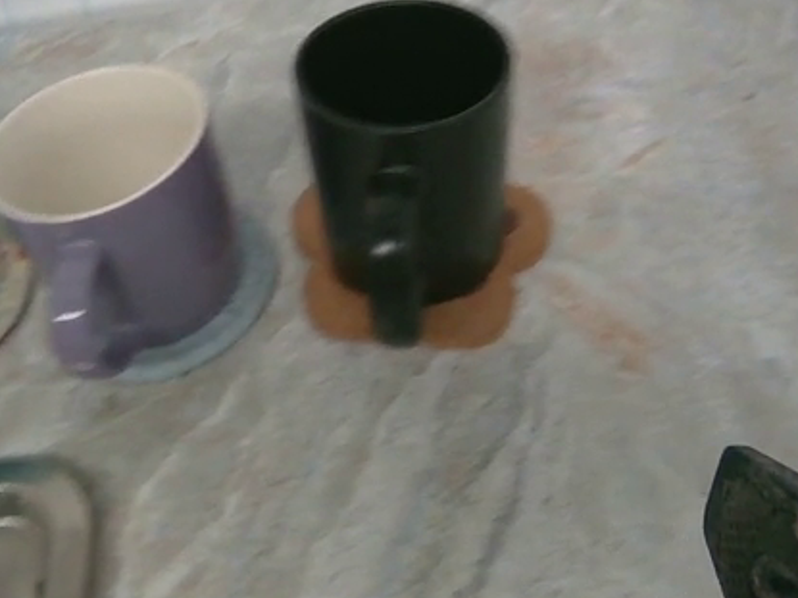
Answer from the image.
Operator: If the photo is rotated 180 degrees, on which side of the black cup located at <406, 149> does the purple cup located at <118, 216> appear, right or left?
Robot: right
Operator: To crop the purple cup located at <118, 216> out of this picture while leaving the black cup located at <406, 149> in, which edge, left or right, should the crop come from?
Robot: left
